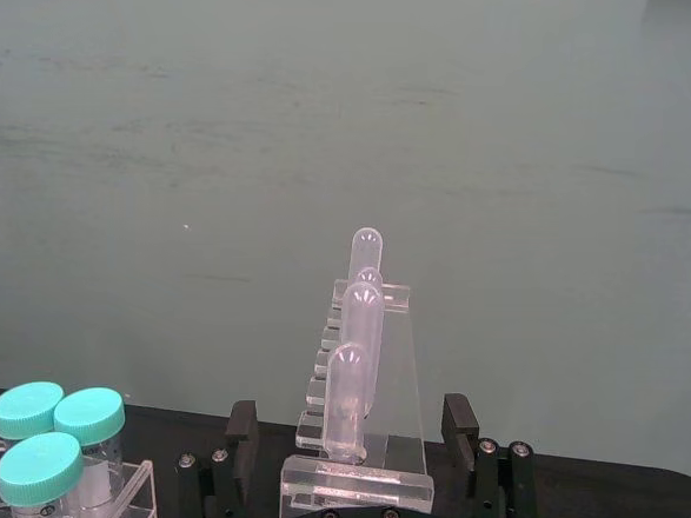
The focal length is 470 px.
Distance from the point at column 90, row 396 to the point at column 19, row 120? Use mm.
Approx. 658 mm
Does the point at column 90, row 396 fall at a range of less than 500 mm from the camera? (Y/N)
Y
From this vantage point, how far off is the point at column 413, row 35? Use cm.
Approx. 62.5 cm
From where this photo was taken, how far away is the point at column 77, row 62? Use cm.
Approx. 67.0 cm
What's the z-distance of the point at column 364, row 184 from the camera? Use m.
Approx. 0.709 m
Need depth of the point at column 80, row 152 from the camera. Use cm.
Approx. 72.0 cm
